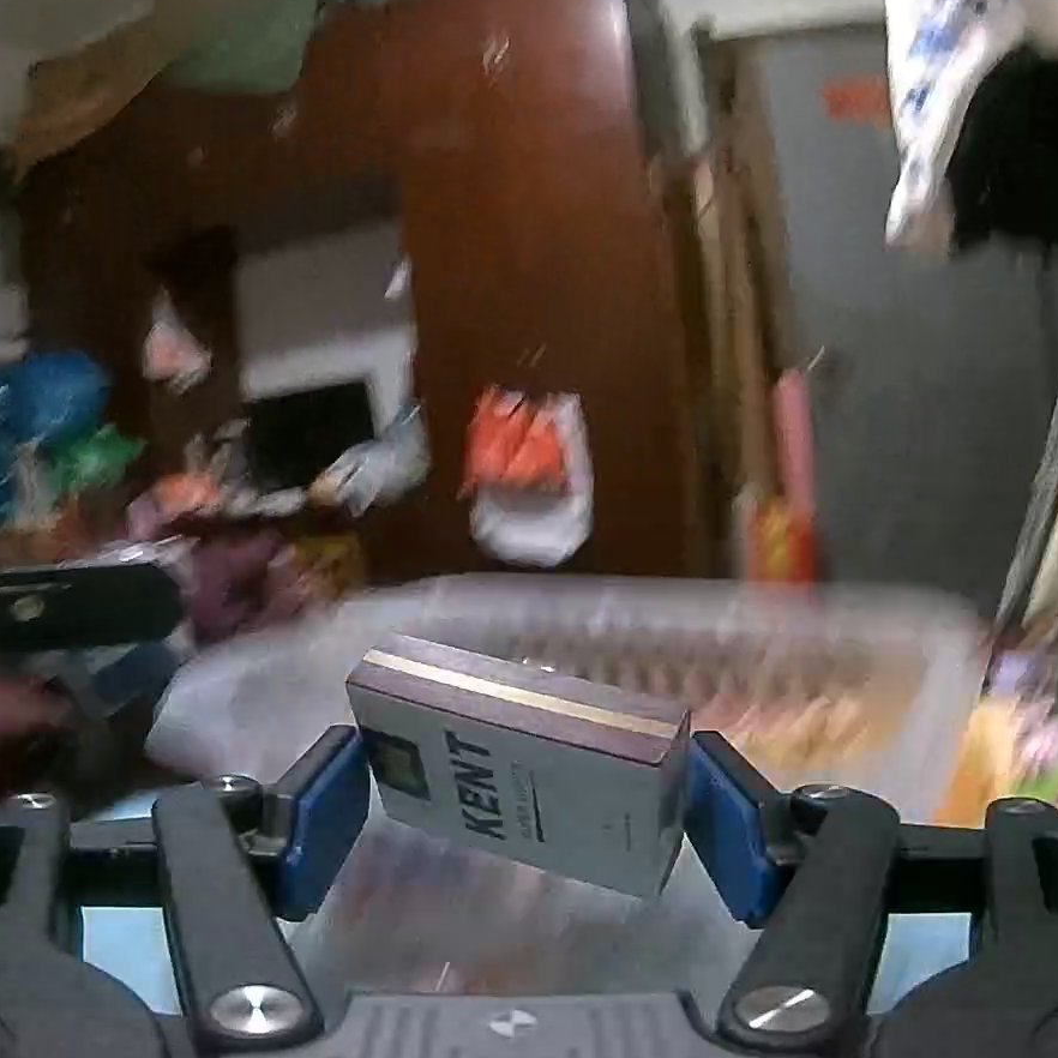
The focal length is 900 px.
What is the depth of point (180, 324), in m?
3.29
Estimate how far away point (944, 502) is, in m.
2.51
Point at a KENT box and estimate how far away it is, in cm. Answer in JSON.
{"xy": [566, 775], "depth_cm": 12.2}
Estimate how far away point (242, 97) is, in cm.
281.8
